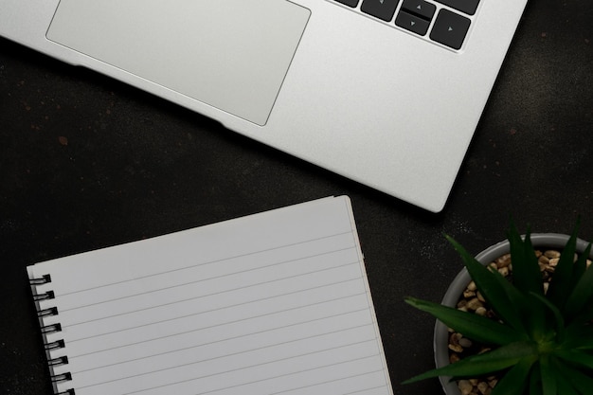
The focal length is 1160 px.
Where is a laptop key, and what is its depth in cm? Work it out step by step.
Pixel: (450, 28)
Edges: (437, 18), (464, 39)
Size in the image = √((464 - 437)² + (39 - 18)²) = 34 px
Actual size ≈ 1.7 cm
Depth = focal length × actual size / size in the image = 1160 × 1.7 / 34 = 58.0 cm
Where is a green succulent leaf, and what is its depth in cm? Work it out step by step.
Pixel: (483, 362)
Edges: (404, 383), (536, 349)
Size in the image = √((536 - 404)² + (383 - 349)²) = 136 px
Actual size ≈ 5.7 cm
Depth = focal length × actual size / size in the image = 1160 × 5.7 / 136 = 48.6 cm
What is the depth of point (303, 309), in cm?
59.3
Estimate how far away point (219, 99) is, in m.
0.592
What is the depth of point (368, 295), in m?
0.593
